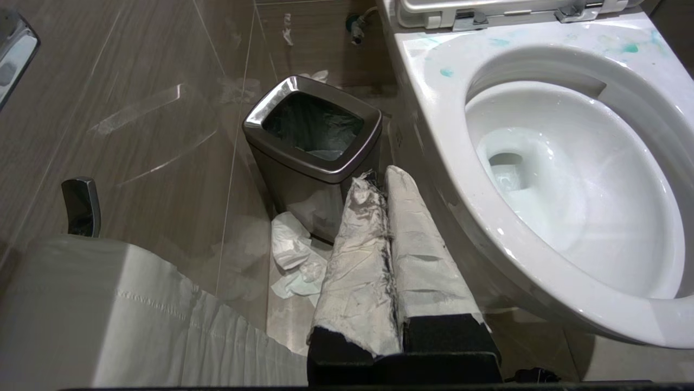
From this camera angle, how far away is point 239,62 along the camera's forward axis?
74.8 cm

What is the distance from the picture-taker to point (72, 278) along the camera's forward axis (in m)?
0.171

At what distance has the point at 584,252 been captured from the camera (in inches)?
20.68

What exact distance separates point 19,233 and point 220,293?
13.46 inches

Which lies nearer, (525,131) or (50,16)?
(50,16)

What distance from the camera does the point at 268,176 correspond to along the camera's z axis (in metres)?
0.750

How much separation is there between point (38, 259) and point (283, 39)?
988 millimetres

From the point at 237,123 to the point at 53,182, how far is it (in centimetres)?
47.5

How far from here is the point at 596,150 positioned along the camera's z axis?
58.9 cm

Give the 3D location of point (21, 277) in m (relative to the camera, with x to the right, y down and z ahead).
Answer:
(-0.157, 0.038, 0.168)

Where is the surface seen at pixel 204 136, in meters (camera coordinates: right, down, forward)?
(-0.217, -0.095, 0.530)

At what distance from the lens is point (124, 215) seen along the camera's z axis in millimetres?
330

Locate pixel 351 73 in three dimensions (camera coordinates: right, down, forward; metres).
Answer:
(0.010, -0.405, 1.132)

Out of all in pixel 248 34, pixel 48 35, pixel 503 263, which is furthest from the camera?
pixel 248 34

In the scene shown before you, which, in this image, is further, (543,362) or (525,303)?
(543,362)

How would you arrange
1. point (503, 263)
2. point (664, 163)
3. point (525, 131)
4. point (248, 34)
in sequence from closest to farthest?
1. point (503, 263)
2. point (664, 163)
3. point (525, 131)
4. point (248, 34)

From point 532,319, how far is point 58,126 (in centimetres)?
84.7

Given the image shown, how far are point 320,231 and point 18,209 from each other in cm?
65.5

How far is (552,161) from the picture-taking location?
638 mm

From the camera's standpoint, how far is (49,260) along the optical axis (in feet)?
0.562

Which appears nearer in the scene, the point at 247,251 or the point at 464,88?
the point at 464,88

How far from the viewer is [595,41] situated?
21.90 inches

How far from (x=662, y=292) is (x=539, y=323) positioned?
1.214 feet
